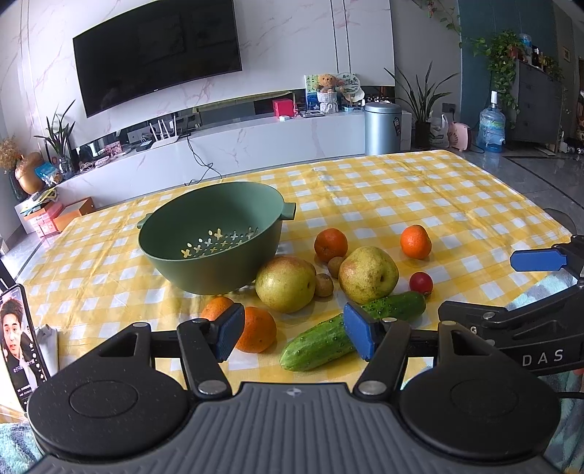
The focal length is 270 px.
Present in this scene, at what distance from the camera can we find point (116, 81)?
1.366 m

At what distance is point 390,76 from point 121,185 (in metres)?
2.241

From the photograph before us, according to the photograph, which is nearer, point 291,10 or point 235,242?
point 235,242

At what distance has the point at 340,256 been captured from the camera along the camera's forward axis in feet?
1.117

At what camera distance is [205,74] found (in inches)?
59.98

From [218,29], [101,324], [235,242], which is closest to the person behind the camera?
[101,324]

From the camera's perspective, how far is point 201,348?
8.0 centimetres

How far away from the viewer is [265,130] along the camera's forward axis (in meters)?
1.691

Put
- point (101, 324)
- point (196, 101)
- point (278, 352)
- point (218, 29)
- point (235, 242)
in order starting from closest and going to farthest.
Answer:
point (278, 352) → point (101, 324) → point (235, 242) → point (218, 29) → point (196, 101)

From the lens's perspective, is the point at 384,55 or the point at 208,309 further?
the point at 384,55

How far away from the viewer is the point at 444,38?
161.4 centimetres

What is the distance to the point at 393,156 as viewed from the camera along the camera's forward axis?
2.262 feet

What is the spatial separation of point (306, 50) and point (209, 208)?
5.954 ft

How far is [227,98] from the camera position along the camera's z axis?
1.734m

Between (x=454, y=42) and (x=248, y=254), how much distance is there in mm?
2746

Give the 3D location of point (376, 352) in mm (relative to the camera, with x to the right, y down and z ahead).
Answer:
(26, 34, 78)

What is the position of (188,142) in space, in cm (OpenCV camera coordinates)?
(-69.5, -67.5, 162.2)

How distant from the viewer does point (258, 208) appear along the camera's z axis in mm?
408

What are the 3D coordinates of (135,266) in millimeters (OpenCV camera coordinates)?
(-259, 37, 393)

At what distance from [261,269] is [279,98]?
191.1 cm

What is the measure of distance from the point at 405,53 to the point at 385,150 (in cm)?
101.2

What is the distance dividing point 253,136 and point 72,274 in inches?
59.91

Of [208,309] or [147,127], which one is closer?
[208,309]
